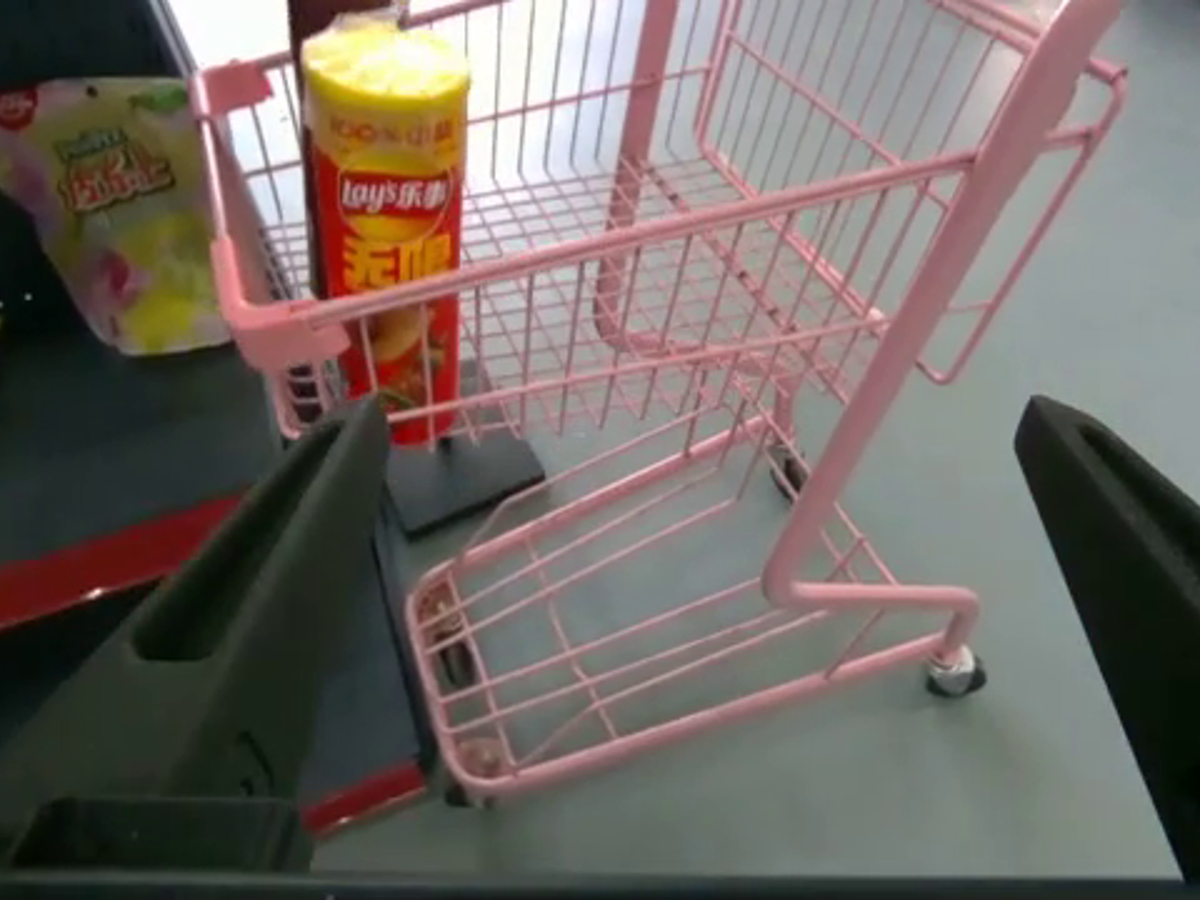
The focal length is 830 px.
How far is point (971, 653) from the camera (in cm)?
102.0
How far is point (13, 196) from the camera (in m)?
0.604
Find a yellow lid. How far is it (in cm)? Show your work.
Pixel: (376, 63)
Opposite edges: (302, 56), (469, 72)
Size in pixels = √((469 - 302)² + (72 - 56)²) = 168 px
Real size ≈ 6.6 cm
Distance from the camera = focal length · real size / size in pixels = 830 · 6.6 / 168 = 32.6 cm
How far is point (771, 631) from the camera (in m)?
1.056
